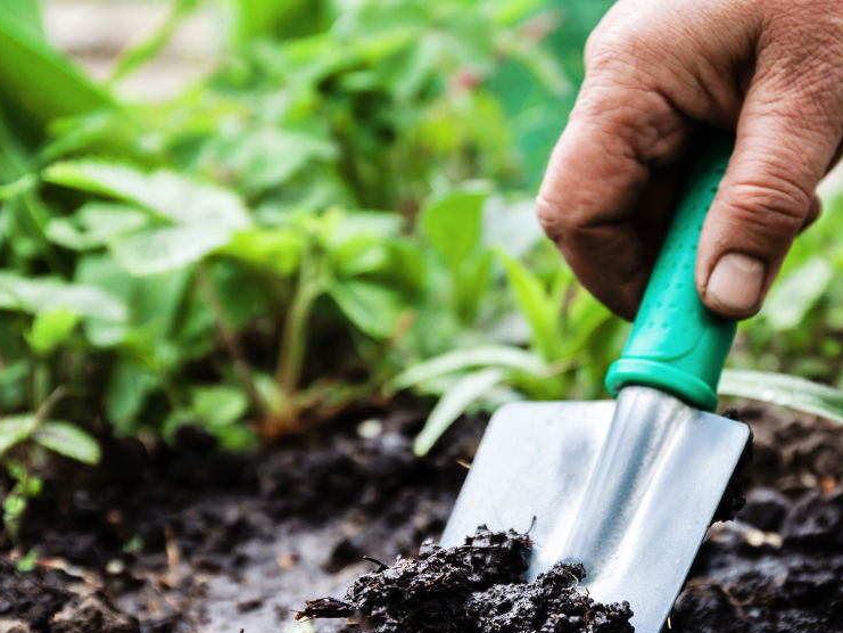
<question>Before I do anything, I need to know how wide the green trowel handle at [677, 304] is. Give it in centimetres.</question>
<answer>3.4 centimetres</answer>
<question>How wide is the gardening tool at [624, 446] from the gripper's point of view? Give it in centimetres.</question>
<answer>8.2 centimetres</answer>
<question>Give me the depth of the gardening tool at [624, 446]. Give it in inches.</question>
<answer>17.9 inches</answer>
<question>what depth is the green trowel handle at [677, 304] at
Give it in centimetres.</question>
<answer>47.3 centimetres</answer>
